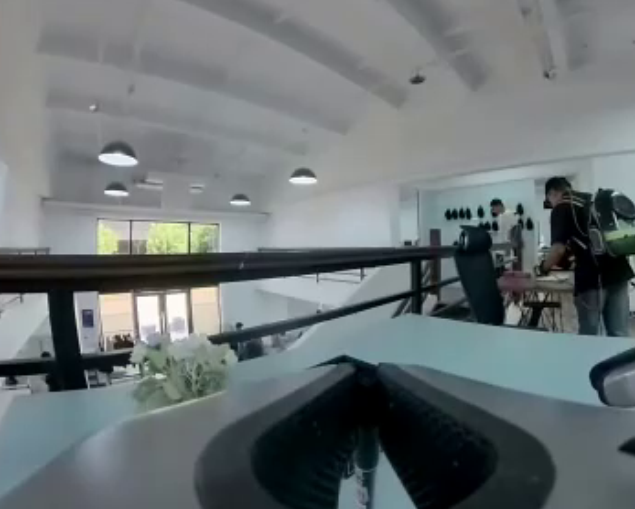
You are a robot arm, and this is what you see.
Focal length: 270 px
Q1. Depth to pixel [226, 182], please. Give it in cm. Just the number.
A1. 698

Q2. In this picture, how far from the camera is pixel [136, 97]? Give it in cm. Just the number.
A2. 414

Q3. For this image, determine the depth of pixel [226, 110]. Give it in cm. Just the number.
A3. 497

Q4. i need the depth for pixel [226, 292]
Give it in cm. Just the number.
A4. 814

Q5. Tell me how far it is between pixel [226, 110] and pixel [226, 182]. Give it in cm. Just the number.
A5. 228

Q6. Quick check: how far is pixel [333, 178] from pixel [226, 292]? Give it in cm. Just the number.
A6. 458

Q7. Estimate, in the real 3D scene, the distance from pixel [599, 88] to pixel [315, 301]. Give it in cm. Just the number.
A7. 713

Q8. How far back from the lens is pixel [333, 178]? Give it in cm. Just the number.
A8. 632

